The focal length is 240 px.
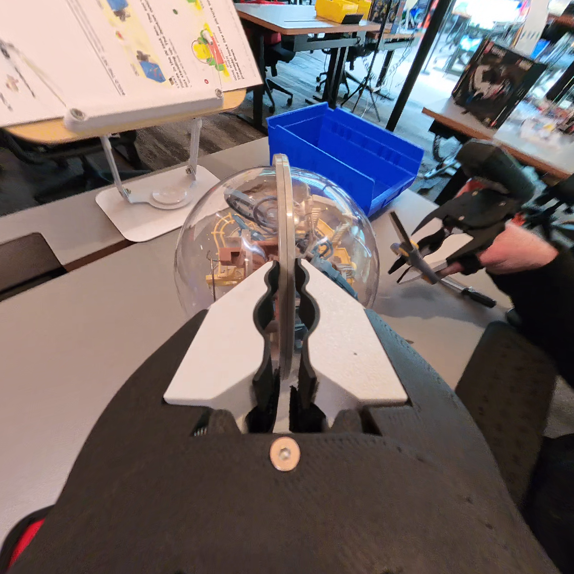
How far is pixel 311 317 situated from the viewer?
98 millimetres

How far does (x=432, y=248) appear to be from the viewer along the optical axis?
363 mm

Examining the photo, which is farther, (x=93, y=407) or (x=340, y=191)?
(x=93, y=407)

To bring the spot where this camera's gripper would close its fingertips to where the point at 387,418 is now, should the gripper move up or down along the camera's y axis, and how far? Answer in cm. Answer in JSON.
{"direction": "down", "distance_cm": 4.8}

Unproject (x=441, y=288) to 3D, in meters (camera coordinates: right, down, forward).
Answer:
(0.279, 0.002, 0.435)

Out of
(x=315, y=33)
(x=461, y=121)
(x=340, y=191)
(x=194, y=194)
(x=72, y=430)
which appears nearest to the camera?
(x=340, y=191)

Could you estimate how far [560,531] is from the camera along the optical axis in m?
0.217

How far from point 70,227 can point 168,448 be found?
51.0cm

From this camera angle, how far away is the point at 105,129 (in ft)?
0.999

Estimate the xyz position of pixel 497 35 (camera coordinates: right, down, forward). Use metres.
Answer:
(3.285, -3.924, 3.757)

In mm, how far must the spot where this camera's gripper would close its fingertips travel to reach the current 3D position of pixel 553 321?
406

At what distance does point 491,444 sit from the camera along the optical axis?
10.91 inches

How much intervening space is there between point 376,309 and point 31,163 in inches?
57.26

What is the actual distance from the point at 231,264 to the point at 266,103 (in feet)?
10.666

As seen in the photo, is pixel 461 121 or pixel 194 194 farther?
pixel 461 121

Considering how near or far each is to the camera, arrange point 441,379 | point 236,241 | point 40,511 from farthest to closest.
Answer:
point 40,511 → point 236,241 → point 441,379

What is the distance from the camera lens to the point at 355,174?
0.436 meters

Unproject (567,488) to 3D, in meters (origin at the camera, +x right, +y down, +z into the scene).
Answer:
(0.277, 0.199, 0.238)

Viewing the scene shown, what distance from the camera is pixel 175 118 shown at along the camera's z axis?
353 millimetres

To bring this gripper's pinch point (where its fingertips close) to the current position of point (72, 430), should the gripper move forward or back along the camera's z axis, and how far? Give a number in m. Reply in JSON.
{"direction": "forward", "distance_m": 0.098}

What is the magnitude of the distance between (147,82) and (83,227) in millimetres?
250

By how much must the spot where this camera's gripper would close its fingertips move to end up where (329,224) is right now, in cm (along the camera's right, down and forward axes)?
(2.9, -2.8, 1.5)

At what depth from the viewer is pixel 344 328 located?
0.085 metres

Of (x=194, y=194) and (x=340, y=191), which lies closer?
(x=340, y=191)

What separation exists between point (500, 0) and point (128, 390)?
22.161ft

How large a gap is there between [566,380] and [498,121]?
58.17 inches

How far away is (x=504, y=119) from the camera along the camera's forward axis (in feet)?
3.987
